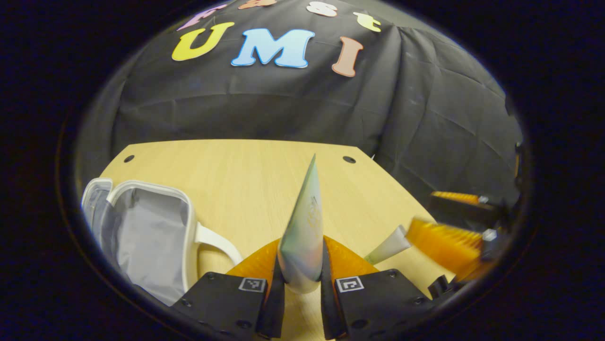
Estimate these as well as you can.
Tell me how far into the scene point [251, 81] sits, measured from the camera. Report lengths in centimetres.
55.6 centimetres

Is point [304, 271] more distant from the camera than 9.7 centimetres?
nope

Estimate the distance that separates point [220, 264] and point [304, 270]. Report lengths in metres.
0.210 metres

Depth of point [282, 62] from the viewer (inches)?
21.2 inches

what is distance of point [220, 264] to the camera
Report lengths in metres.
0.184 metres

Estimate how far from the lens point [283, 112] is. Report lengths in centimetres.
69.0 centimetres

